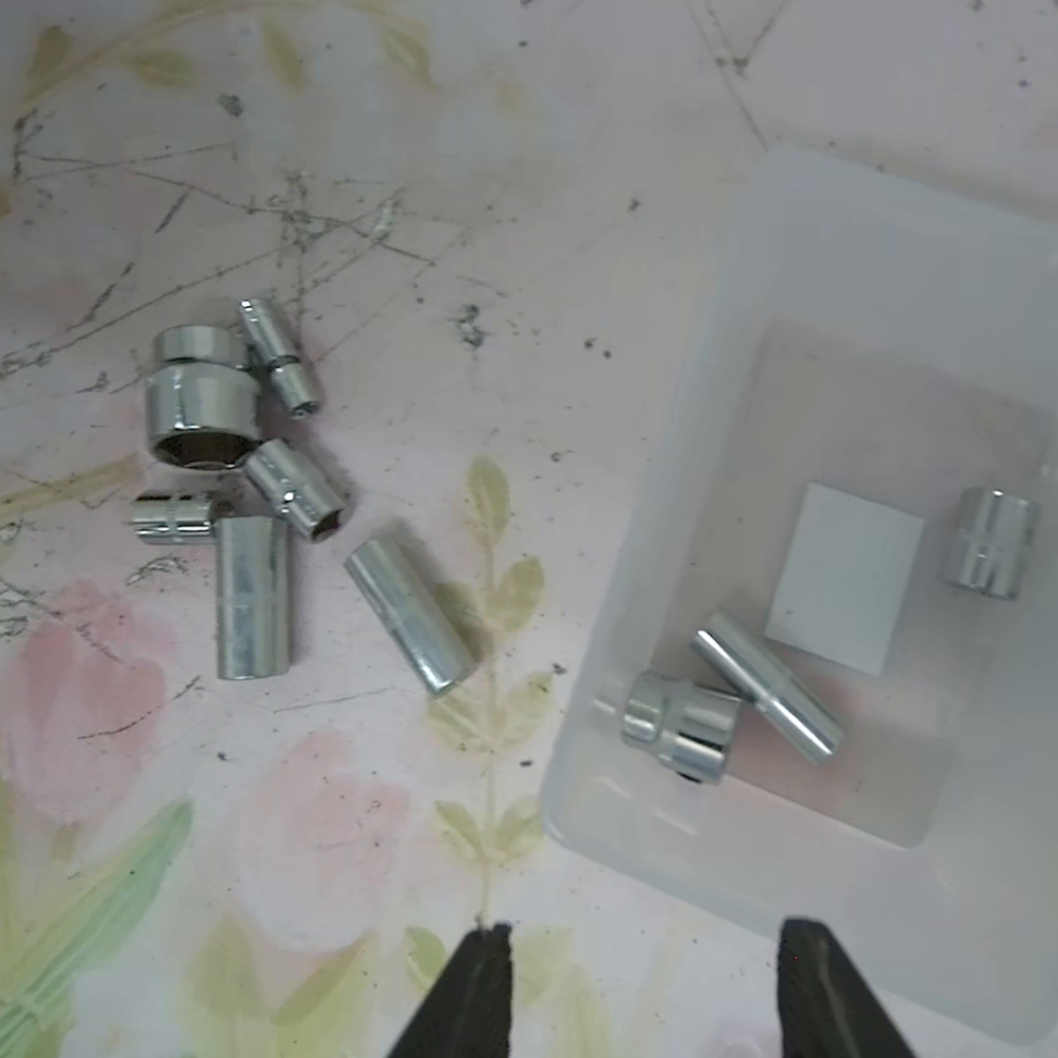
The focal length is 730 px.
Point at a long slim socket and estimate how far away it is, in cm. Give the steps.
Position in the image: (729, 647)
Opposite edges: (706, 623), (837, 750)
Span in the image = sqrt((837 - 706)**2 + (750 - 623)**2) = 182 px
Actual span ~ 4.8 cm
Depth = focal length * actual span / span in the image = 730 * 4.8 / 182 = 19.3 cm
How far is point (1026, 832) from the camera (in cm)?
21.0
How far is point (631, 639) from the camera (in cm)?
22.4
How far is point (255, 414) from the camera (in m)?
0.222
